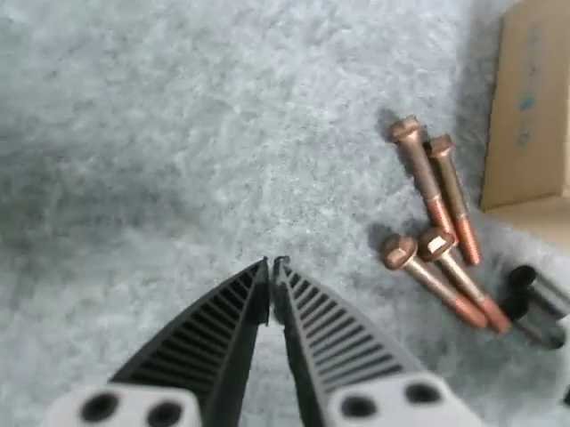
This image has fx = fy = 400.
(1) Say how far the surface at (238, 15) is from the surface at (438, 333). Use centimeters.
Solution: 19.5
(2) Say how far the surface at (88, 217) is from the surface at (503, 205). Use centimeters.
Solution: 21.1
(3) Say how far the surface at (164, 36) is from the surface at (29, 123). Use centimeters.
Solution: 7.2
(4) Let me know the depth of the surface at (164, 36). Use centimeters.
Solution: 19.0
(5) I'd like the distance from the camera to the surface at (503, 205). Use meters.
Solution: 0.226
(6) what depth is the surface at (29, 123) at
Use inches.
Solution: 6.2
